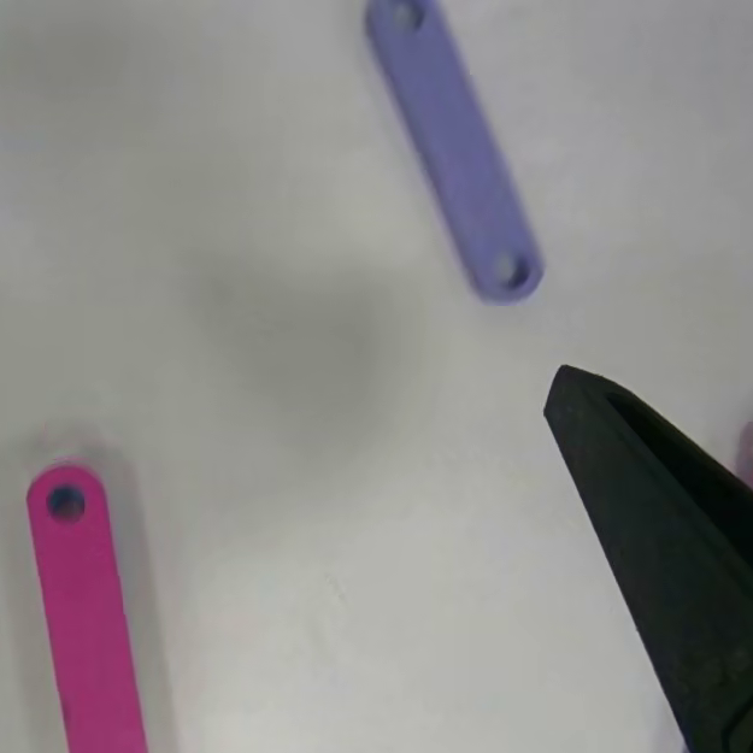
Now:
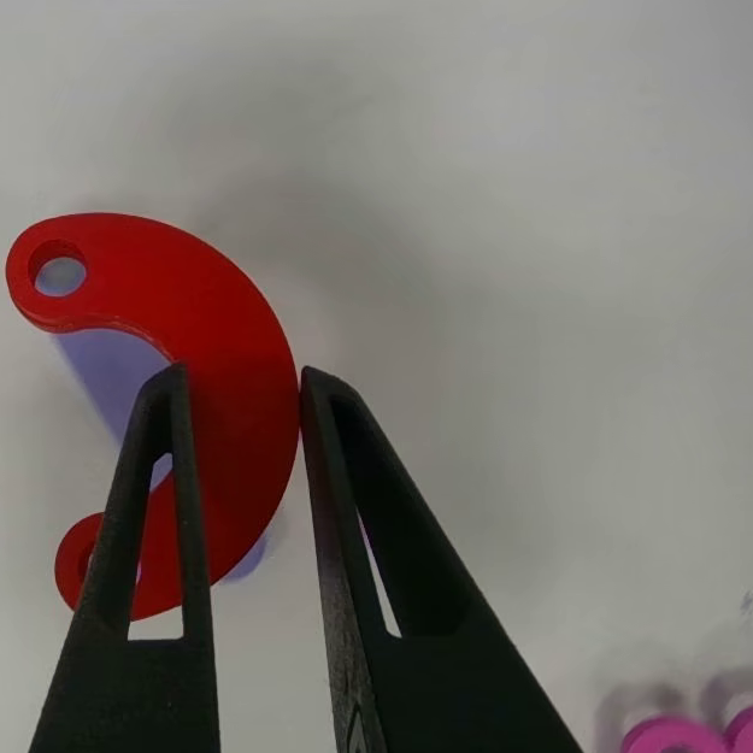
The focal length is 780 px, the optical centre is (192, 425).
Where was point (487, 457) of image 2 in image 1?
[695, 235]
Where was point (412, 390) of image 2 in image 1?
[651, 176]
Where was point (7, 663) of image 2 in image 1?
[306, 357]
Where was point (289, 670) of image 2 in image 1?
[532, 383]
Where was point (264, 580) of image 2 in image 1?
[523, 309]
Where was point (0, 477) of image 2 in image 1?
[317, 197]
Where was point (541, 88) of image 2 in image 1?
out of view
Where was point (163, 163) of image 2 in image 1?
out of view
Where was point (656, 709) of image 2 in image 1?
out of view
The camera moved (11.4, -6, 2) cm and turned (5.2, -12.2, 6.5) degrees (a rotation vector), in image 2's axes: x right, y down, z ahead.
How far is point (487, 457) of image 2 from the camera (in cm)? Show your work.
In image 1: (695, 235)
Lens distortion: small
Corrected for the turn = (695, 235) rotated by (-5.2, 12.2, -6.5) degrees = (928, 207)
Disparity in x = 928 - 487 = 441 px
Pixels from centre = 928 - 192 = 736 px
Depth = (focal length * move right - pixels from centre * move ahead) / disparity = (780 * 11.4 - 736 * 2) / 441 = (8892 - 1472) / 441 = 7420 / 441 = 16.8 cm
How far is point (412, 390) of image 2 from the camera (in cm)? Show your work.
In image 1: (651, 176)
Lens distortion: small
Corrected for the turn = (651, 176) rotated by (-5.2, 12.2, -6.5) degrees = (857, 152)
Disparity in x = 857 - 412 = 445 px
Pixels from centre = 857 - 192 = 665 px
Depth = (focal length * move right - pixels from centre * move ahead) / disparity = (780 * 11.4 - 665 * 2) / 445 = (8892 - 1330) / 445 = 7562 / 445 = 17.0 cm
